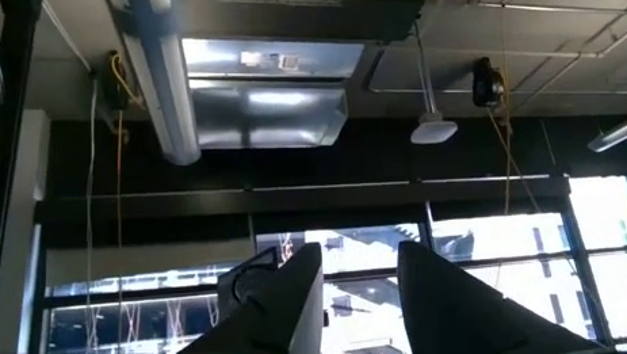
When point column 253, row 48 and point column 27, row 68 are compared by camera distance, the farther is point column 253, row 48.
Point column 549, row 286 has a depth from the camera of 3.97 m.
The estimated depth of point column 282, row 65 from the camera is 2.58 m.
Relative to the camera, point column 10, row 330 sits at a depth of 3.01 m.
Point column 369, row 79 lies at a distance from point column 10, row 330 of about 3.09 m.
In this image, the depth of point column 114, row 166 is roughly 3.54 m.
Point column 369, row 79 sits 3.33 m from the camera.
